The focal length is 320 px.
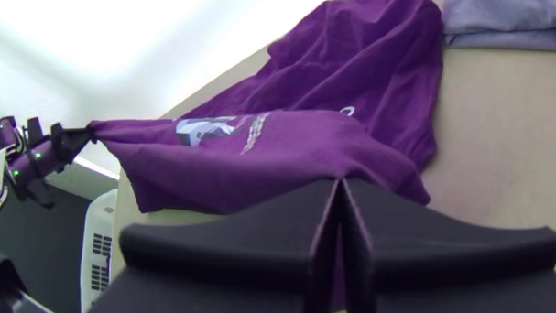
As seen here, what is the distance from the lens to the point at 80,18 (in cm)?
49.6

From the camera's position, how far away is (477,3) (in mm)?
235

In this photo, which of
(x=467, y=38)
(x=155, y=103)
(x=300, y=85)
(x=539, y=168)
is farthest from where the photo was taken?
(x=155, y=103)

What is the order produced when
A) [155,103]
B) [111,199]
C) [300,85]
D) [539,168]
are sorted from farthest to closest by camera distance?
[111,199] → [155,103] → [300,85] → [539,168]

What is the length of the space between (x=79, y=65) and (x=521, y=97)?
0.813 meters

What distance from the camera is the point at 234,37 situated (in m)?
0.548

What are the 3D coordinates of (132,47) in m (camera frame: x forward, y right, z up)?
(0.570, -0.309, 0.205)

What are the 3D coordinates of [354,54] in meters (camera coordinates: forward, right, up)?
(0.337, 0.086, 0.116)

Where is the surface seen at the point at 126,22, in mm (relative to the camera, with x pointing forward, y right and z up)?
(512, -301, 234)

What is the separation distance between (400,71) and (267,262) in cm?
30.1

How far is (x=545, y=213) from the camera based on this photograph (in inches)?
7.03

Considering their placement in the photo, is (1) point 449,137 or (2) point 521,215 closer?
(2) point 521,215

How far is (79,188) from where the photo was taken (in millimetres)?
1419

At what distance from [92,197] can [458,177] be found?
5.776 feet

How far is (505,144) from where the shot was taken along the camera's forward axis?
0.217m

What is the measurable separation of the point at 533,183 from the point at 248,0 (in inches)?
18.67

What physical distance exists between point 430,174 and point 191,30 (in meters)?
0.473

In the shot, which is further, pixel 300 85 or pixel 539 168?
pixel 300 85

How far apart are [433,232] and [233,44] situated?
0.569 meters

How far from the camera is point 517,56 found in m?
0.220

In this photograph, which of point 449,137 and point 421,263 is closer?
point 421,263

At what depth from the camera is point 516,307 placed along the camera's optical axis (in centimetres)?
3.1

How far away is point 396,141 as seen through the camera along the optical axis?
0.284 meters
